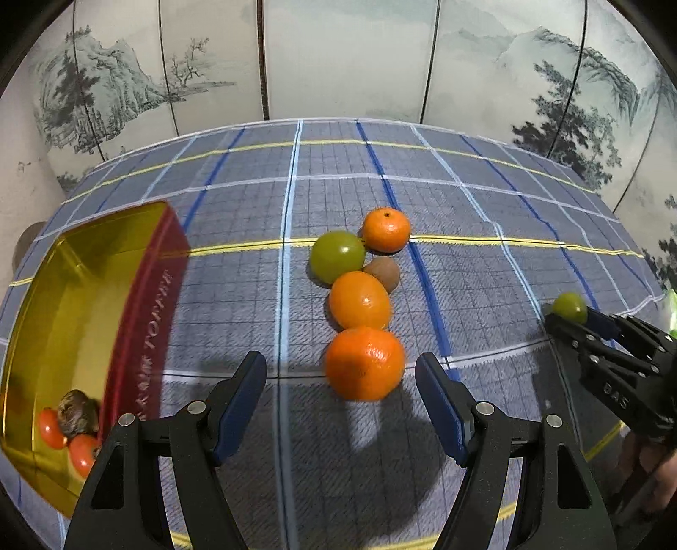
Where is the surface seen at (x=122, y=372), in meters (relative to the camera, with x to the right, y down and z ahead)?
(-0.111, 0.045, 0.094)

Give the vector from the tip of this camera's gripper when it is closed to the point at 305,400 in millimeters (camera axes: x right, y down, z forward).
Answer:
(-18, 29, 4)

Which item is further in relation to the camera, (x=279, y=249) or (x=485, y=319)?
(x=279, y=249)

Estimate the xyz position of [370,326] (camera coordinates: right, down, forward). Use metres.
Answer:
(0.017, 0.022, 0.140)

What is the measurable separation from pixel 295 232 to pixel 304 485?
0.609 ft

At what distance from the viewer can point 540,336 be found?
159 millimetres

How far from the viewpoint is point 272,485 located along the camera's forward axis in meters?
0.103

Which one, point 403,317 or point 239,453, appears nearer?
point 239,453

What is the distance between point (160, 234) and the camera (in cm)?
14.9

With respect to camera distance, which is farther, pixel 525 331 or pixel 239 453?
pixel 525 331

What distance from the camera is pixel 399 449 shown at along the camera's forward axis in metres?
0.118

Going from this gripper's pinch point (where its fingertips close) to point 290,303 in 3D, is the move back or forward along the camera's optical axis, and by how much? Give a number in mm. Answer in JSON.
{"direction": "forward", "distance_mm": 42}

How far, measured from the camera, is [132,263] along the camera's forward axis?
18.8cm

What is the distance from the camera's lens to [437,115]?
666 millimetres

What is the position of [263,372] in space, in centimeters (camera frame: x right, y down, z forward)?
(-3.3, 3.8, 10.6)

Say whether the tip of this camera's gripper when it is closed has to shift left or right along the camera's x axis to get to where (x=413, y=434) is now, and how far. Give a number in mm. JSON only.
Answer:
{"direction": "right", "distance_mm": 41}

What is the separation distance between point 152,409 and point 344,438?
0.376ft

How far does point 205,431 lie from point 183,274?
15.6cm

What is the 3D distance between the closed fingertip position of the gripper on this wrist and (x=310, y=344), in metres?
0.030

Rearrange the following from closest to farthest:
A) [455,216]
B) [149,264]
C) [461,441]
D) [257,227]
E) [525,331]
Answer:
[461,441]
[149,264]
[525,331]
[257,227]
[455,216]

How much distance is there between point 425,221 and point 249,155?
0.822ft

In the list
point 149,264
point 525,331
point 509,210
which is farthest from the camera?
point 509,210

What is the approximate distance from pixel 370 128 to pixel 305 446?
0.451 metres

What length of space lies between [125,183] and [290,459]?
450 millimetres

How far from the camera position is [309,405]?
0.133 meters

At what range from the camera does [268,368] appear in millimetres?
145

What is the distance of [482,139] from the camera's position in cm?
43.2
